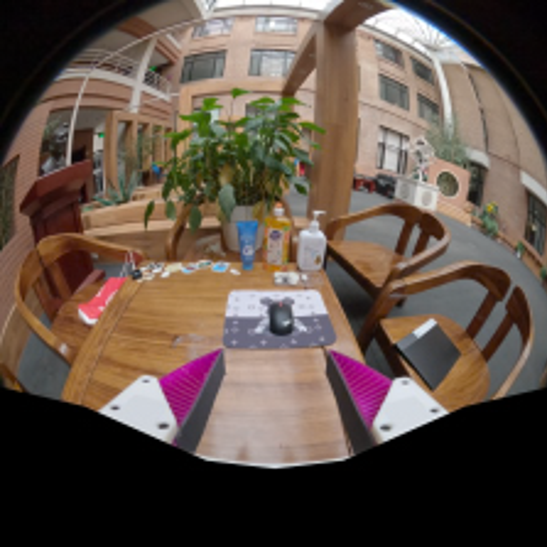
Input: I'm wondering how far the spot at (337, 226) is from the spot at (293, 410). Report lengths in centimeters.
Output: Estimated: 122.2 centimeters.
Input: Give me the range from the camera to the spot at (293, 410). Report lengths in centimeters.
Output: The camera is 31.4 centimeters from the spot at (293, 410).
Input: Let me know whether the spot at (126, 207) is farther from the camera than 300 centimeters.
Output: no
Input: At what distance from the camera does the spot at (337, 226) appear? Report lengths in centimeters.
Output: Somewhere near 134.0 centimeters.
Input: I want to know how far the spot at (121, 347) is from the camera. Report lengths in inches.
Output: Approximately 15.0 inches.
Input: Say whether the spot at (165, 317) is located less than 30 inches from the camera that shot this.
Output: yes
